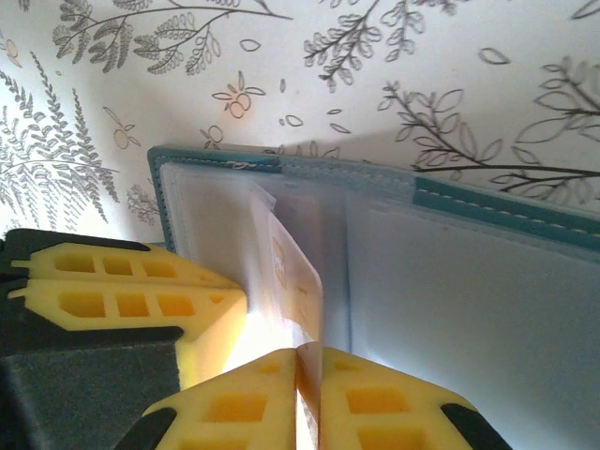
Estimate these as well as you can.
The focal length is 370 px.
- the card holder at 457,286 left/right of gripper: right
